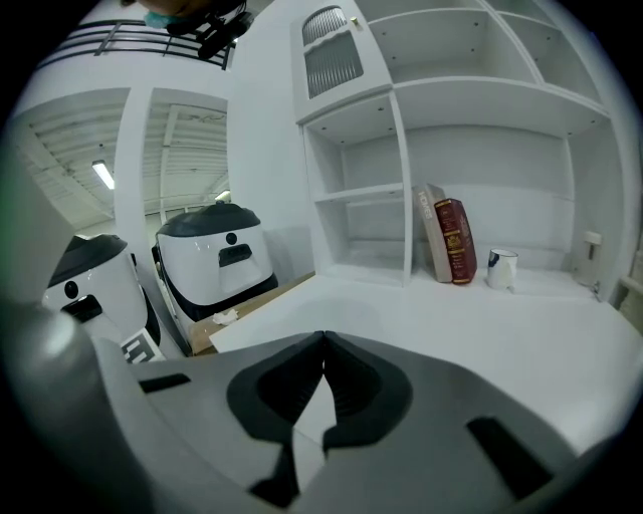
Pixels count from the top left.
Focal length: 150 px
Input: How far back from the lens is the dark red book seen at column 454, row 241?
Output: It's roughly 12.7 inches from the lens.
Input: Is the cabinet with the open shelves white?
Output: Yes, the cabinet with the open shelves is white.
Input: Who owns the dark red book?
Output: I can't tell from the photo who owns the dark red book.
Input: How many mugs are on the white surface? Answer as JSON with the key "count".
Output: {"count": 1}
